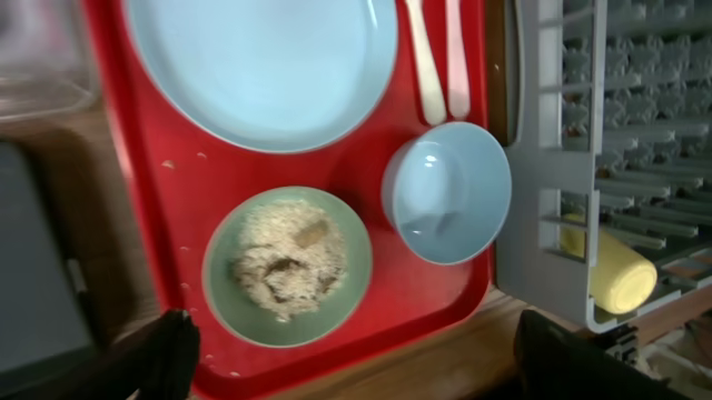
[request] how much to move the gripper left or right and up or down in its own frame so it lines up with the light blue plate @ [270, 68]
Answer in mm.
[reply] left: 65 millimeters / up: 43 millimeters
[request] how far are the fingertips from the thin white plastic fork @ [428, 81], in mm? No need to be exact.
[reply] 269 millimeters
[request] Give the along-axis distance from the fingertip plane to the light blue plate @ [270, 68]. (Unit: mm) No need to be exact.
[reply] 215 millimeters
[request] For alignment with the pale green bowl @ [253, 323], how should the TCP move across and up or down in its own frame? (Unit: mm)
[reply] left: 76 millimeters / down: 124 millimeters
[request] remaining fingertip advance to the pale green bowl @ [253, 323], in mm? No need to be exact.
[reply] 126 millimeters
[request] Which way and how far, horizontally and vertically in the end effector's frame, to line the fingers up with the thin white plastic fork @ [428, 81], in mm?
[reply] right: 63 millimeters / up: 27 millimeters
